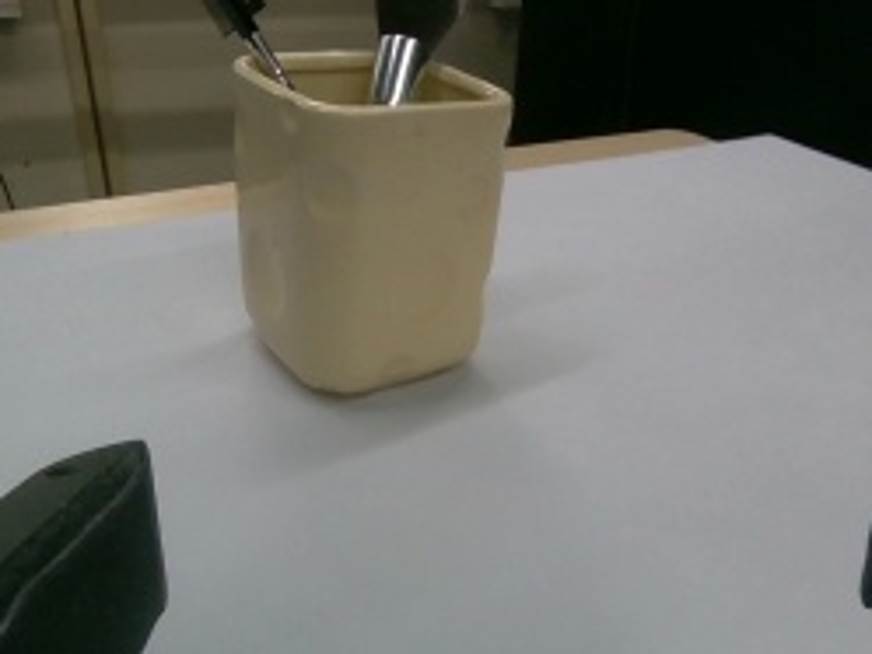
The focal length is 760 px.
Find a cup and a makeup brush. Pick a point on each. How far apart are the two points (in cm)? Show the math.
Cup: pixel (369, 180), depth ≈ 23.9 cm
Makeup brush: pixel (404, 43), depth ≈ 28.3 cm
Difference across the image ≈ 6.6 cm
Depth difference = 28.3 − 23.9 = 4.4 cm
Total distance = √(difference across the image² + depth difference²) = √(6.6² + 4.4²) = 7.9 cm
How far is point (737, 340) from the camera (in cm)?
36.4
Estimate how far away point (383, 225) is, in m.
0.251
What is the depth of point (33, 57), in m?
1.222
